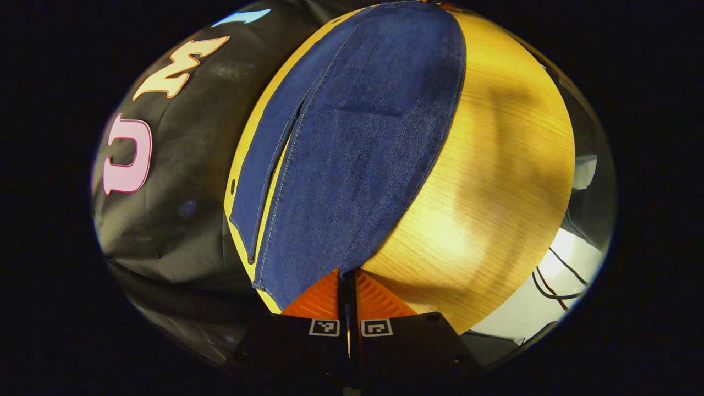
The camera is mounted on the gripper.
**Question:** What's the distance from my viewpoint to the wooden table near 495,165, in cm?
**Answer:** About 7.5 cm.

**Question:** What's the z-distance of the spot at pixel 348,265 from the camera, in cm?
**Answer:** About 13.7 cm.

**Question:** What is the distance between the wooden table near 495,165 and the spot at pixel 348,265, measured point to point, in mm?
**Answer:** About 135 mm.

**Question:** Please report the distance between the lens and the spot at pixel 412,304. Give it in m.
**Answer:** About 0.102 m.

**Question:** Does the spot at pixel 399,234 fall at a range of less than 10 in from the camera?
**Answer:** Yes.

